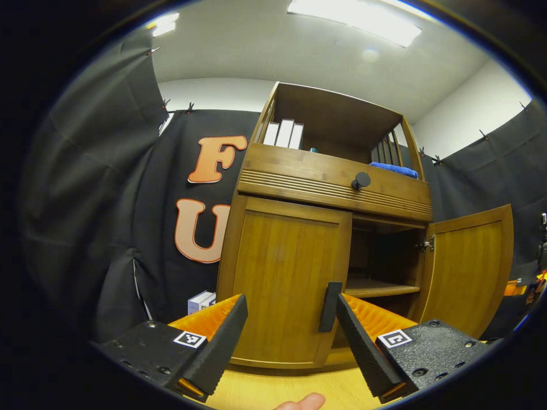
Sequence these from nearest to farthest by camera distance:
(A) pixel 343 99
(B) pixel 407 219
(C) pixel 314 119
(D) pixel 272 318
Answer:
(D) pixel 272 318 → (B) pixel 407 219 → (A) pixel 343 99 → (C) pixel 314 119

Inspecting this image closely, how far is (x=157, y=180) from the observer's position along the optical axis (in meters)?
0.823

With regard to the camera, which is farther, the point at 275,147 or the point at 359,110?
the point at 359,110

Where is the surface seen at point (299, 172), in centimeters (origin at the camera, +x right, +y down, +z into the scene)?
(5.8, -8.4, 40.9)

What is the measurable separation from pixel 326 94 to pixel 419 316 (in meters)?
0.973

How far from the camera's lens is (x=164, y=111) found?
0.880m

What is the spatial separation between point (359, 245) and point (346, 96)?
0.738m

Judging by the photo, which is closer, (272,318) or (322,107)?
(272,318)

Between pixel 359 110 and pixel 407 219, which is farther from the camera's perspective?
pixel 359 110

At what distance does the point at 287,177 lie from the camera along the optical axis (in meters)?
0.402

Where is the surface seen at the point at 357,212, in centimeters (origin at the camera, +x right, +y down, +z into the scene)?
(19.5, 2.0, 39.1)

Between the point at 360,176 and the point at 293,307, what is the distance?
0.356m

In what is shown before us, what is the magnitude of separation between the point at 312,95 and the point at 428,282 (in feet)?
2.894

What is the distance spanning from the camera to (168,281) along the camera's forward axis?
0.759 meters

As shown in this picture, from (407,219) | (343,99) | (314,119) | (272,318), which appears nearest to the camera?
(272,318)

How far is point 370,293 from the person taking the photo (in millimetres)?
350

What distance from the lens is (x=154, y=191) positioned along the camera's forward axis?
80.7 centimetres

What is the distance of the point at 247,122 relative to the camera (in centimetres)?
95.0

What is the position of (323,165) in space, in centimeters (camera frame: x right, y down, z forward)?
(11.9, -11.0, 42.1)

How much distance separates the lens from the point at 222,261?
1.097ft

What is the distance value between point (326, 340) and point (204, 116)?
131.0 centimetres

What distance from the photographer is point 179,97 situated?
4.975 ft

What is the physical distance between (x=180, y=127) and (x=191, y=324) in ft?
3.876
